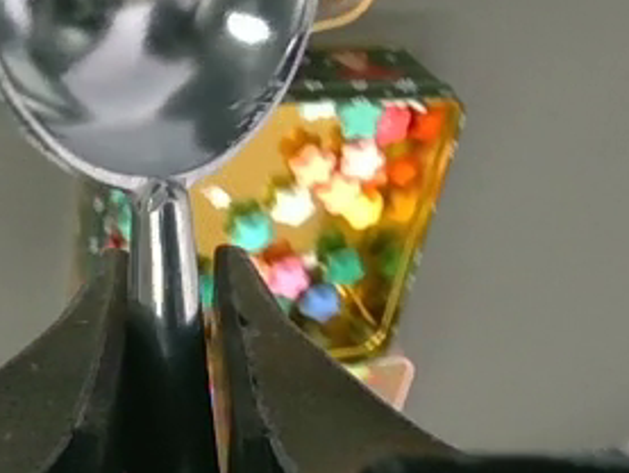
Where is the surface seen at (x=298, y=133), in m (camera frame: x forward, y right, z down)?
(0.452, -0.009, -0.053)

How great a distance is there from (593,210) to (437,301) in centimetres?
11.8

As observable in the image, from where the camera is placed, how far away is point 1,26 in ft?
0.289

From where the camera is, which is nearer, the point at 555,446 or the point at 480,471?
the point at 480,471

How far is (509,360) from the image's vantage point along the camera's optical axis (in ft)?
2.195

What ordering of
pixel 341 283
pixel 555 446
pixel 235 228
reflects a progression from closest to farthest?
pixel 235 228
pixel 341 283
pixel 555 446

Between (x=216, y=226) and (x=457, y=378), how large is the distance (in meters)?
0.259

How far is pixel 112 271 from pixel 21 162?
30.3cm

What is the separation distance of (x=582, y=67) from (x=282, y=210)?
19.2 centimetres

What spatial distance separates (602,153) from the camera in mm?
571

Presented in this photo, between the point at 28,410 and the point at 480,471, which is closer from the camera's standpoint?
the point at 480,471

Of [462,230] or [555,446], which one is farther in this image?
[555,446]

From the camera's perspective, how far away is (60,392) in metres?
0.086

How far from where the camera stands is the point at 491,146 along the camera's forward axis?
1.735 feet

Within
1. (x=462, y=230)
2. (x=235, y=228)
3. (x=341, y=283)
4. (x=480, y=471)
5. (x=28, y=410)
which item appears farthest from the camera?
(x=462, y=230)

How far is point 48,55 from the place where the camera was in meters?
0.091

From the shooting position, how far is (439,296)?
1.947 ft

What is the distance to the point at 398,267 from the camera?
1.657 feet

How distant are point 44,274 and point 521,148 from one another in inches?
11.15

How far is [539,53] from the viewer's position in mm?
499

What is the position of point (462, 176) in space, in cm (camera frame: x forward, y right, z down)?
(53.4, 8.5, -3.6)

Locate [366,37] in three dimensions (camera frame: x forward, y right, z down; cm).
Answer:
(44.5, 2.6, -10.0)

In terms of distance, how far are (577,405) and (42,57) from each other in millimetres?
713
